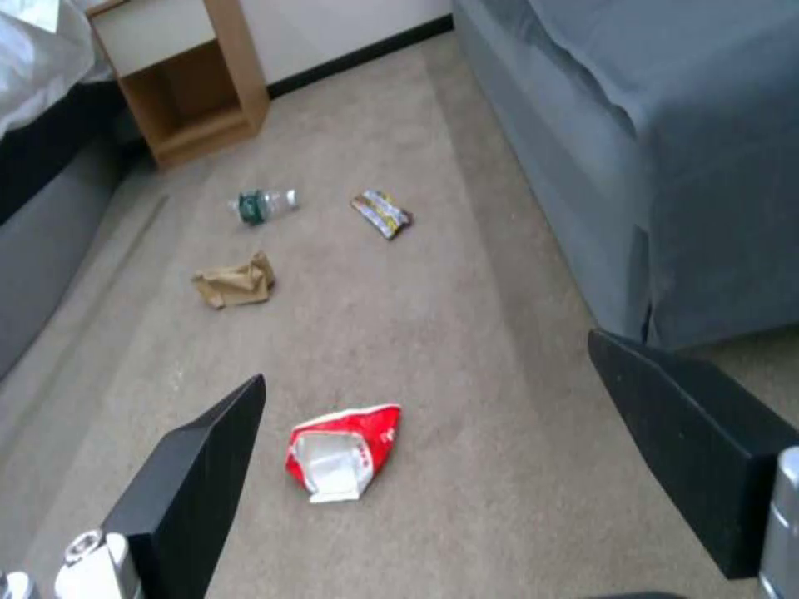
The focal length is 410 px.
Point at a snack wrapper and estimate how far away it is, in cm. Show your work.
Pixel: (380, 213)
Edge pixels: (370, 222), (390, 201)
Size in the image = sqrt((390 - 370)^2 + (222 - 201)^2) = 29 px
Physical size ≈ 6.4 cm
Depth = focal length * physical size / size in the image = 410 * 6.4 / 29 = 90.5 cm
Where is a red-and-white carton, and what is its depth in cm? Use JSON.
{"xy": [341, 450], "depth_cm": 52.9}
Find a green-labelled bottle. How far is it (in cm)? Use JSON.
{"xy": [262, 203], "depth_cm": 104.4}
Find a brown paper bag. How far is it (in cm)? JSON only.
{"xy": [236, 280], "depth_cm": 83.9}
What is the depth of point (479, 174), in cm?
92.9
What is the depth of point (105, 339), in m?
0.922
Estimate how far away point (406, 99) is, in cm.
133.2
